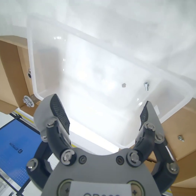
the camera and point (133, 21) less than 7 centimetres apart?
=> No
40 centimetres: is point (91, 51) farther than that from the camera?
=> No
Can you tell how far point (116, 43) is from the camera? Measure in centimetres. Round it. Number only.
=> 20
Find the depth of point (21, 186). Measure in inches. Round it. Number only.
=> 47
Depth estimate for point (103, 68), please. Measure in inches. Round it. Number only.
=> 9
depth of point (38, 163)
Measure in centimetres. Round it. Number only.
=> 7
